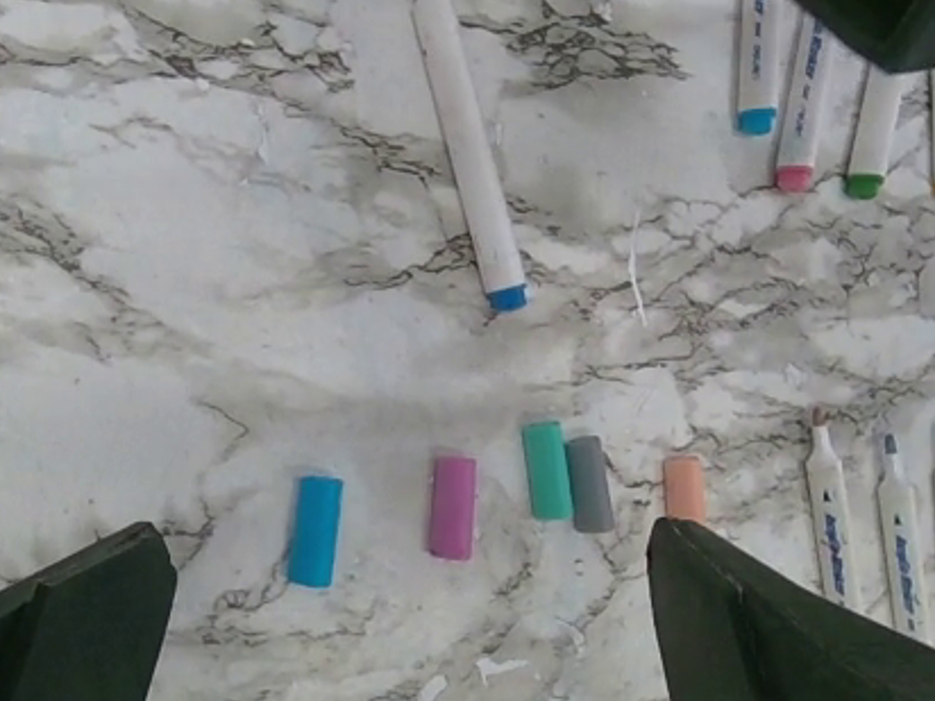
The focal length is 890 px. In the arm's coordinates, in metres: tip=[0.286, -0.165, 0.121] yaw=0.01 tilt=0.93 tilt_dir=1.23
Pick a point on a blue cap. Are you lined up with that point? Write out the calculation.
Blue cap: pixel (756, 121)
Going straight down, the gripper lands at: (254, 488)
Error right in the image: about 0.175 m
Error up in the image: about 0.123 m
Image right, in the arm's axes = (cos(yaw), sin(yaw)) = (cos(0.01), sin(0.01)) = (1.000, 0.010)
Image up, in the arm's axes = (-sin(yaw), cos(yaw)) = (-0.010, 1.000)
Move = error right * image right + error up * image up = 0.175 * (1.000, 0.010) + 0.123 * (-0.010, 1.000) = (0.174, 0.125) m
Goal = tip + move = (0.286, -0.165) + (0.174, 0.125) = (0.460, -0.040) m
Distance to move = sqrt(0.174^2 + 0.125^2) = 0.214 m
Lined up (within 0.02 m)? 0.214 >= 0.02, so no
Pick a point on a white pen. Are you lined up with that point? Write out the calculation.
White pen: pixel (479, 189)
Going straight down, the gripper lands at: (254, 488)
Error right in the image: about 0.067 m
Error up in the image: about 0.088 m
Image right, in the arm's axes = (cos(yaw), sin(yaw)) = (cos(0.01), sin(0.01)) = (1.000, 0.010)
Image up, in the arm's axes = (-sin(yaw), cos(yaw)) = (-0.010, 1.000)
Move = error right * image right + error up * image up = 0.067 * (1.000, 0.010) + 0.088 * (-0.010, 1.000) = (0.066, 0.089) m
Goal = tip + move = (0.286, -0.165) + (0.066, 0.089) = (0.352, -0.076) m
Distance to move = sqrt(0.066^2 + 0.089^2) = 0.111 m
Lined up (within 0.02 m)? 0.111 >= 0.02, so no
